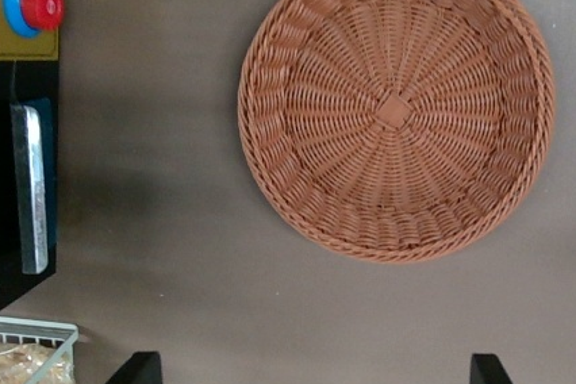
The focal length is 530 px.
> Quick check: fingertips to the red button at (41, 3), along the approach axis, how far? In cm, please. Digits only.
31.0
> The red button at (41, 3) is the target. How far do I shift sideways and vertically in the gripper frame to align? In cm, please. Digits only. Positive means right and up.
[-25.5, 16.5]
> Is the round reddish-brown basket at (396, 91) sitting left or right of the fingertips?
right
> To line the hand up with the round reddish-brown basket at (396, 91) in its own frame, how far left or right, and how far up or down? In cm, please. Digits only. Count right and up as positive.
[5.2, 9.3]
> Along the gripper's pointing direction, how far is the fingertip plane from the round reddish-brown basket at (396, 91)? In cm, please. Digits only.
37.9
